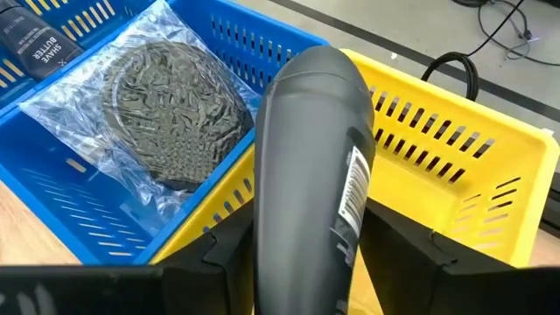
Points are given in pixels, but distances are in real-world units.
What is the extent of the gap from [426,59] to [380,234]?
151.7cm

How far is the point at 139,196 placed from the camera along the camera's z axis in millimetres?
159

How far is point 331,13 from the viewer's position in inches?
60.69

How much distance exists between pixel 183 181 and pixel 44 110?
0.252 ft

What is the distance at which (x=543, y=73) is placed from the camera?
1298 mm

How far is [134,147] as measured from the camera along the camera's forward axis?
15.5 centimetres

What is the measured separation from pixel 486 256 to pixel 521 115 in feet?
4.919

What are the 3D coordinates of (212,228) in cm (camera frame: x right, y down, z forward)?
(-1.9, 1.9, 7.7)

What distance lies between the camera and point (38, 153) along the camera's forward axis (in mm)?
154

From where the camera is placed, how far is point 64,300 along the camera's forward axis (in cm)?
3.6

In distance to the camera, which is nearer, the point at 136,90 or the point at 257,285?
the point at 257,285

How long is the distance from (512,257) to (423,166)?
0.071 metres

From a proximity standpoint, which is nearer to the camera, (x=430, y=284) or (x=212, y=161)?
(x=430, y=284)

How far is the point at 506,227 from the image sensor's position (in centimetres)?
11.9

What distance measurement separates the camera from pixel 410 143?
6.44 inches

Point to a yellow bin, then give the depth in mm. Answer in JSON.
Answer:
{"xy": [455, 166], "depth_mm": 155}

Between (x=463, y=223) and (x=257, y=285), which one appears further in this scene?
(x=463, y=223)

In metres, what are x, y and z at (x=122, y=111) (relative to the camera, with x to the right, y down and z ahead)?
(-0.087, -0.026, 0.154)
